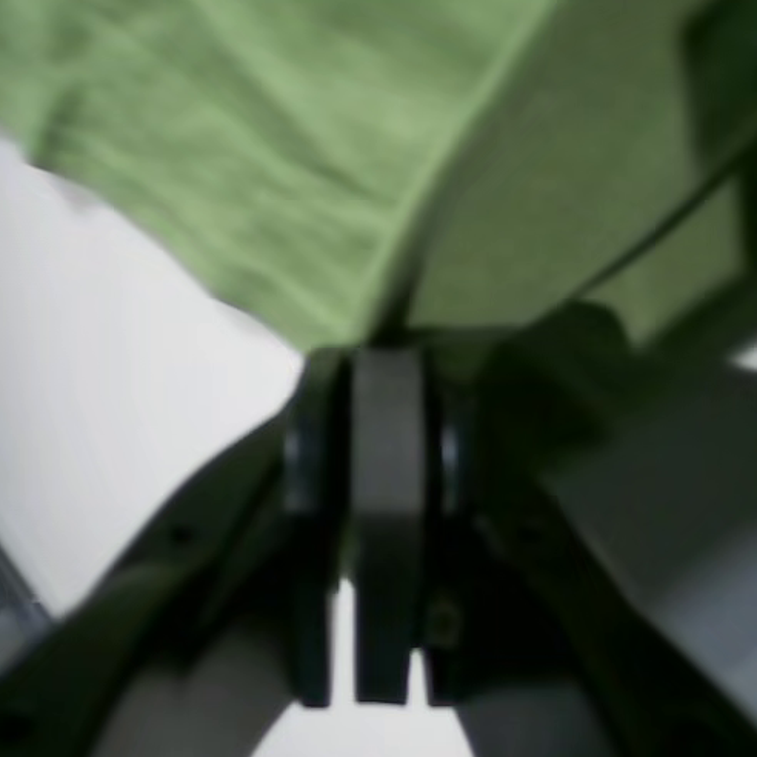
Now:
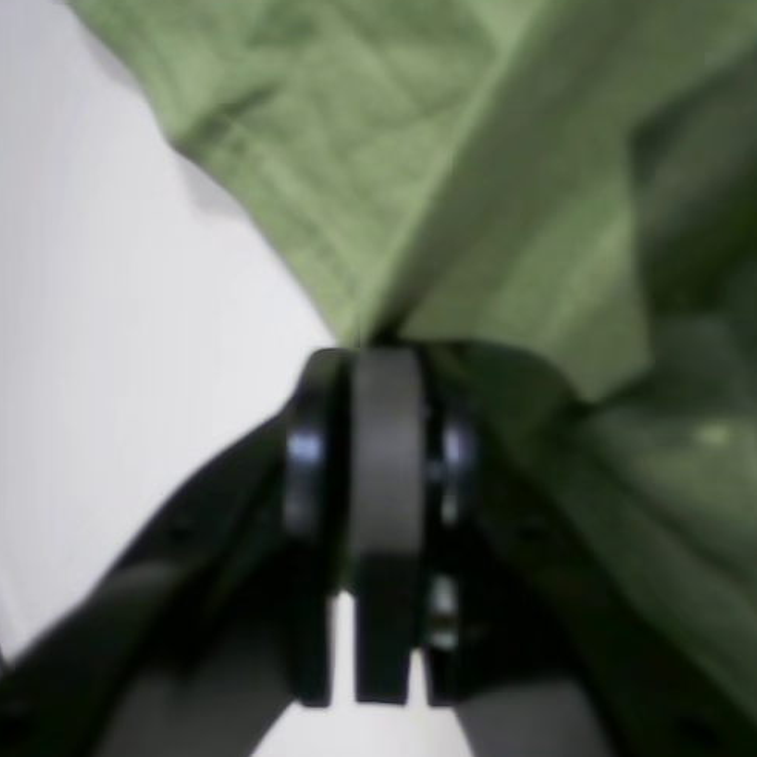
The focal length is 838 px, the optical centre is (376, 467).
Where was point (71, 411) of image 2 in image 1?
[60, 431]
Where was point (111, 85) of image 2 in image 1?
out of view
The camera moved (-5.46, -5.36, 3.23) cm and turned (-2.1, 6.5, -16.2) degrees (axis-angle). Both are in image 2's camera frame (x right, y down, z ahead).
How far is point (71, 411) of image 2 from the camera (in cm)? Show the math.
In image 1: (60, 431)
Lens distortion: small
Corrected for the turn = (60, 431) rotated by (2.1, -6.5, 16.2) degrees = (-25, 293)
Parallax in y = 293 - 411 = -118 px
Pixels from centre = 293 - 467 = -174 px
Depth = (focal length · move down - pixels from centre · move ahead) / parallax = (838 · (-5.36) - (-174) · 3.23) / (-118) = (-4491.68 - (-562.02)) / (-118) = -3929.66 / (-118) = 33.3 cm
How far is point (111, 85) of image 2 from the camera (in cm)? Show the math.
In image 1: out of view, so can't triangulate
Depth by eye ≈ 26.8 cm
